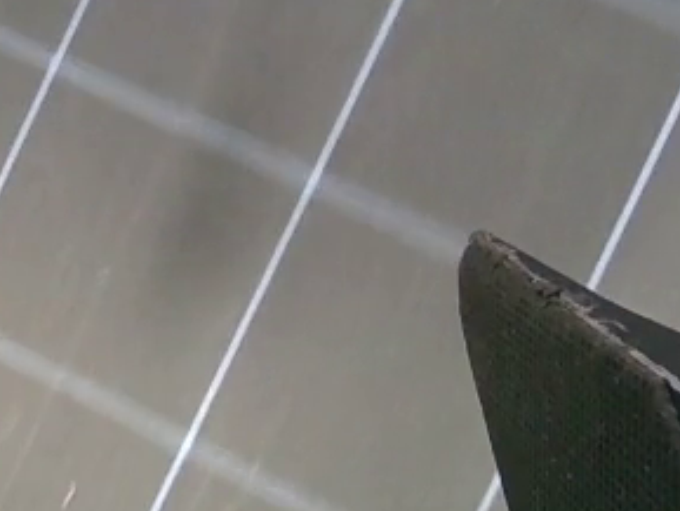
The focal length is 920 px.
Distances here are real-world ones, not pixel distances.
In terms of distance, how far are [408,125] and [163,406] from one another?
13.7 cm

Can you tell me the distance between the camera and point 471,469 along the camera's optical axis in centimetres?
34.7

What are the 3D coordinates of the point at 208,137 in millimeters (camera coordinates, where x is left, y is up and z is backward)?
(49, 44, -340)

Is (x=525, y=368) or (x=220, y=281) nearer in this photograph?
(x=525, y=368)

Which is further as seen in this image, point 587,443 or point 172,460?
point 172,460

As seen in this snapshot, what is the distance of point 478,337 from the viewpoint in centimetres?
14.9

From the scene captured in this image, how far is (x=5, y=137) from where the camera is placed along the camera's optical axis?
1.116ft

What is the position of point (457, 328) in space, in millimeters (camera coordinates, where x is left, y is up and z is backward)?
(-41, -25, -344)

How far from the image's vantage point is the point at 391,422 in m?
0.35

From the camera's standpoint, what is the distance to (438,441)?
0.35m

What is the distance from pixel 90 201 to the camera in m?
0.34

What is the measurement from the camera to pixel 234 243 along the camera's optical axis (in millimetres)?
342

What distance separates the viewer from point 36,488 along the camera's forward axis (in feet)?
1.14

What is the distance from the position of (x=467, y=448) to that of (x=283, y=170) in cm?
11.8

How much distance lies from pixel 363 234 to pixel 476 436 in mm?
81

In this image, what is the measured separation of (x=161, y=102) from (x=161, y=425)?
0.395 ft

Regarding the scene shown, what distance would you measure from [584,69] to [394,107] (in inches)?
2.68

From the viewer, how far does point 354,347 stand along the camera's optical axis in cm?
34.4

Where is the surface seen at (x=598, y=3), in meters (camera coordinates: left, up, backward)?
(-0.092, 0.090, -0.338)

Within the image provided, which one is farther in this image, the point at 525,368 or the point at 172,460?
the point at 172,460

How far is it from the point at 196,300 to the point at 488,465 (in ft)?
0.39
